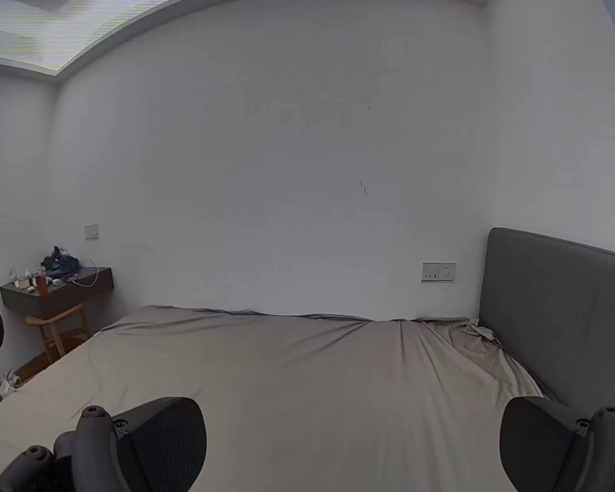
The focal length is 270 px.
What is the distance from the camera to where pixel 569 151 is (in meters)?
0.560

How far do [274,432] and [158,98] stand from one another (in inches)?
68.40

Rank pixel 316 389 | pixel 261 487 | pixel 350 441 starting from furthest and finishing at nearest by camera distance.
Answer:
pixel 316 389
pixel 350 441
pixel 261 487

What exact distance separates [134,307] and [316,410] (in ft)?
4.840

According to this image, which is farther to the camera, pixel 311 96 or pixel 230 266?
pixel 230 266

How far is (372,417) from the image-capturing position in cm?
61.0

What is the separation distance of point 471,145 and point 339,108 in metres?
0.666

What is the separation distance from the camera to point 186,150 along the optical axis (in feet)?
4.308

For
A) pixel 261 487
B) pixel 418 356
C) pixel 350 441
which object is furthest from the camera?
pixel 418 356

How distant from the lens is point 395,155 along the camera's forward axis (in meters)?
1.158

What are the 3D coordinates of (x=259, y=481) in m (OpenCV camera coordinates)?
(-0.131, 0.502, 0.420)

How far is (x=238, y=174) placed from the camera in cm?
128.8

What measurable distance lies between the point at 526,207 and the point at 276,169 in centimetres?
114.8

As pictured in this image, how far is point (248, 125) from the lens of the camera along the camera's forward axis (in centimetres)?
124.5

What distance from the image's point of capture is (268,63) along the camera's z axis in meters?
1.181

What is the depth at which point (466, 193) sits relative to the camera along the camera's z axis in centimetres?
112.2

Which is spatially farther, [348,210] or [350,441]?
[348,210]

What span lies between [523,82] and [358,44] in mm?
810

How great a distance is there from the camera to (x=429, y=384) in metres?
0.723

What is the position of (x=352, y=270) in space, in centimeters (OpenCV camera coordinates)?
(21.8, 11.7, 126.9)

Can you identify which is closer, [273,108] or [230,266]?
[273,108]

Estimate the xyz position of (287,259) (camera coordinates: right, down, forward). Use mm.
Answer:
(-100, 65, 1311)

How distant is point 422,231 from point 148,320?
1507 millimetres
